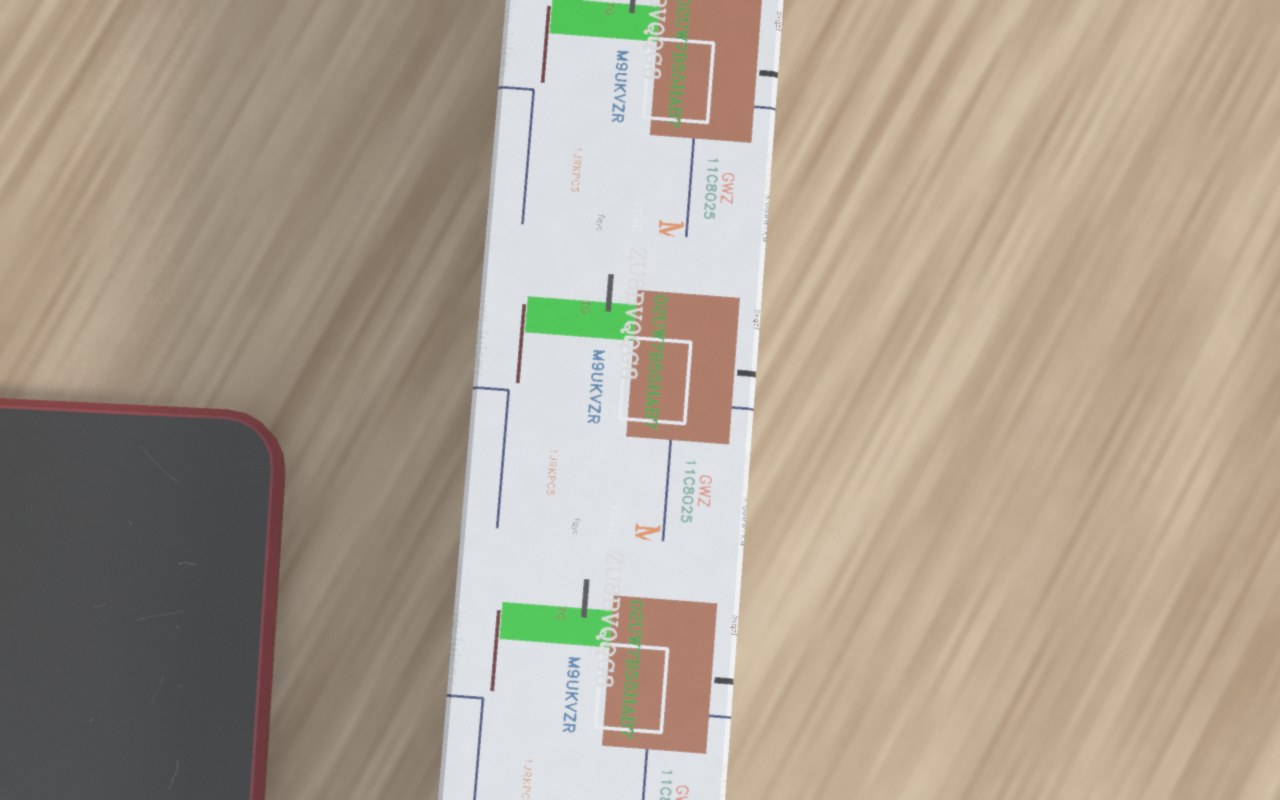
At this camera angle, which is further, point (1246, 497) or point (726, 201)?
point (1246, 497)

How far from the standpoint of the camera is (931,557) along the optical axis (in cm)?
56.8

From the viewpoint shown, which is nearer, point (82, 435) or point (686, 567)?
point (686, 567)

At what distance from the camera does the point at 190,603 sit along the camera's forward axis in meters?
0.557

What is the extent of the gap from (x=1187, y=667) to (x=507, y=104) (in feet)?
0.521

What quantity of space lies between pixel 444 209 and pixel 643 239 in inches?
2.27

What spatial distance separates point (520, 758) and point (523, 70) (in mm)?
116

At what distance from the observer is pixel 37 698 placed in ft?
1.821

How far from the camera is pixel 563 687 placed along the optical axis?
1.710ft

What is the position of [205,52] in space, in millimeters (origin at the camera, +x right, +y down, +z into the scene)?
(-80, -64, 579)

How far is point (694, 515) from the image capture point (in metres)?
0.525

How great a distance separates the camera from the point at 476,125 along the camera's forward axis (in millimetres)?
577

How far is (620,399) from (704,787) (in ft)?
0.216

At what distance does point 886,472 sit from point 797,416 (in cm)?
1.9

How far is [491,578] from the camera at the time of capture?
0.523 meters

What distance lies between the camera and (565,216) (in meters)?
0.531

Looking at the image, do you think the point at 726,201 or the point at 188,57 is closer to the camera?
the point at 726,201

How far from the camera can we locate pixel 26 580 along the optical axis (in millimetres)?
558

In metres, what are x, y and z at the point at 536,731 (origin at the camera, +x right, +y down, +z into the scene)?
(-0.017, 0.055, 0.520)

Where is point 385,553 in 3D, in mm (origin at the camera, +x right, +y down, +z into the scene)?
(-46, 28, 567)

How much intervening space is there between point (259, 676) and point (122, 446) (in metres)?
0.048
